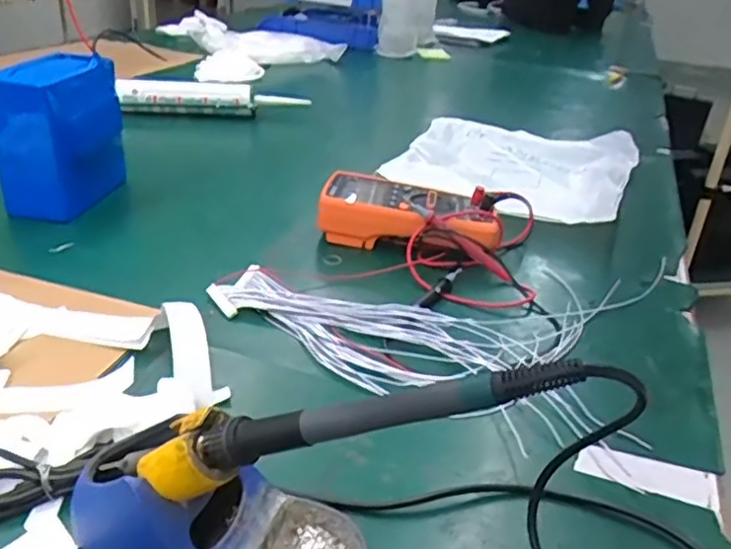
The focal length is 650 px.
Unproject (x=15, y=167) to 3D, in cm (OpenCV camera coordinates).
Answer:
(-34.8, -10.6, 63.6)

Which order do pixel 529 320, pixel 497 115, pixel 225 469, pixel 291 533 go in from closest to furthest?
1. pixel 225 469
2. pixel 291 533
3. pixel 529 320
4. pixel 497 115

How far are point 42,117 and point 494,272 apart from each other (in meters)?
0.460

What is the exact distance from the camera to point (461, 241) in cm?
61.3

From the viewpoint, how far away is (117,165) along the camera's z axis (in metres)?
0.739

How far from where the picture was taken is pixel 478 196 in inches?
26.44

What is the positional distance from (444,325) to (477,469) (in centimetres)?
14.8

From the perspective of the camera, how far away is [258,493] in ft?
1.158

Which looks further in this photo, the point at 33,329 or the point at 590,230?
the point at 590,230

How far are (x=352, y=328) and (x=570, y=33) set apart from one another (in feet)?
5.456

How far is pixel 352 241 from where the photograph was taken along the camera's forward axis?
0.660 meters

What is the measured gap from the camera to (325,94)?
1304 millimetres

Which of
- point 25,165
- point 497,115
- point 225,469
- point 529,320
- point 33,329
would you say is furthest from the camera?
point 497,115

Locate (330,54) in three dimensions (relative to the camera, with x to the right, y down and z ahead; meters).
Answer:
(-0.069, -0.434, 1.287)

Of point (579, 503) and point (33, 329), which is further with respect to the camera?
point (33, 329)

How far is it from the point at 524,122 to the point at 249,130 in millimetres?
488

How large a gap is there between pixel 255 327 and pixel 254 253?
0.140 meters

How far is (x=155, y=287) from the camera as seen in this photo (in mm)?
607

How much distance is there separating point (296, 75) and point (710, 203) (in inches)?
43.59

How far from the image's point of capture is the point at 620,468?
1.370ft

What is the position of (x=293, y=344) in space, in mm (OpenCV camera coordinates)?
(-58, 56, 514)

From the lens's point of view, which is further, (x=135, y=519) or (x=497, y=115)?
(x=497, y=115)

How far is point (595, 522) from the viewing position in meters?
0.382
